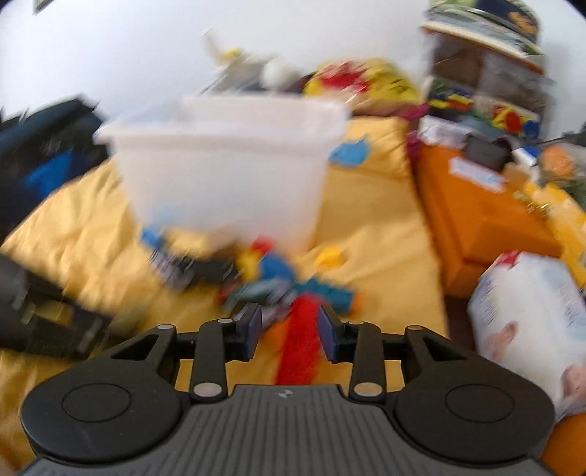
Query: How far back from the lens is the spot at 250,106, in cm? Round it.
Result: 35 cm.
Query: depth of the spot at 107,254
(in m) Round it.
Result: 0.27 m.
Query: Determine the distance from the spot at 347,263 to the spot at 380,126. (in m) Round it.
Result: 0.27 m.
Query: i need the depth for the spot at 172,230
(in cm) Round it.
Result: 31 cm.
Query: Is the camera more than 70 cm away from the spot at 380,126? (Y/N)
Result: N.
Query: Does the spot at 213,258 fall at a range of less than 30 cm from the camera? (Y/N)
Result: Y.
